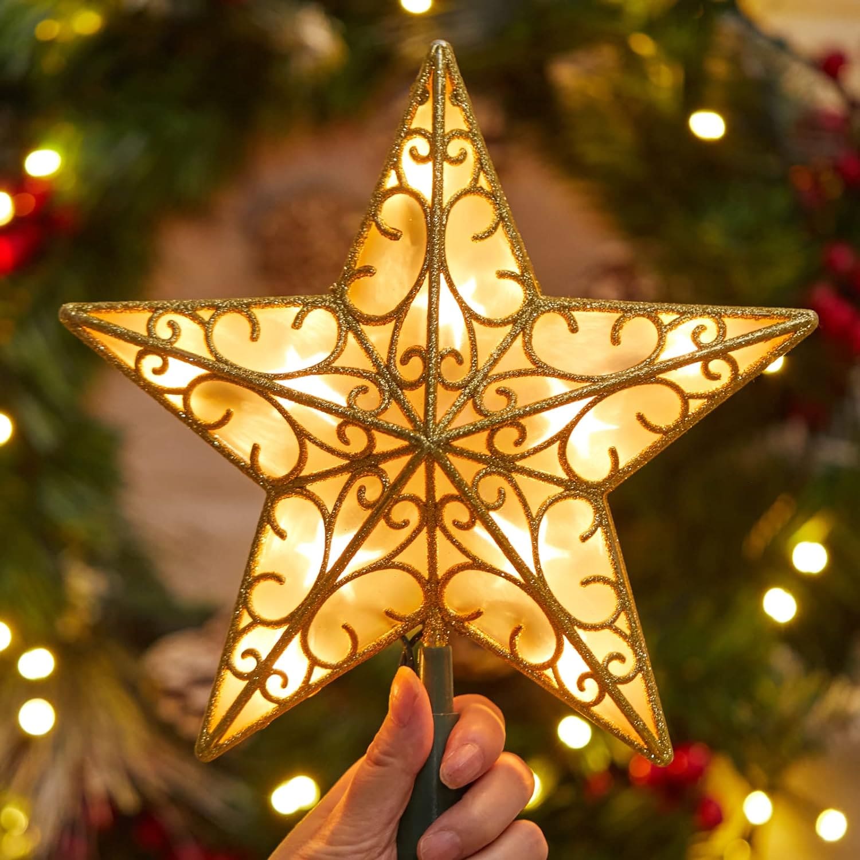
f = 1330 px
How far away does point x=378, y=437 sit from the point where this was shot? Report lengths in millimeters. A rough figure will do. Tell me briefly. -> Maybe 412 millimetres.
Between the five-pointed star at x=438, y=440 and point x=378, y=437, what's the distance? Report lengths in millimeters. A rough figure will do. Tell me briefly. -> I'd say 19 millimetres.
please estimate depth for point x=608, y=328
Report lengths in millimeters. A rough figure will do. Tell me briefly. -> That's 421 millimetres.
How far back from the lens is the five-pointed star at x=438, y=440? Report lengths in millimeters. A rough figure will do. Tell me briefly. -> The depth is 407 millimetres.
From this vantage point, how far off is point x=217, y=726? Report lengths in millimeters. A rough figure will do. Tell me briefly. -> The camera is 419 millimetres from point x=217, y=726.
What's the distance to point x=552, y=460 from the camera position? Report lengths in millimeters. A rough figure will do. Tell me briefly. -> It's 421 millimetres away.
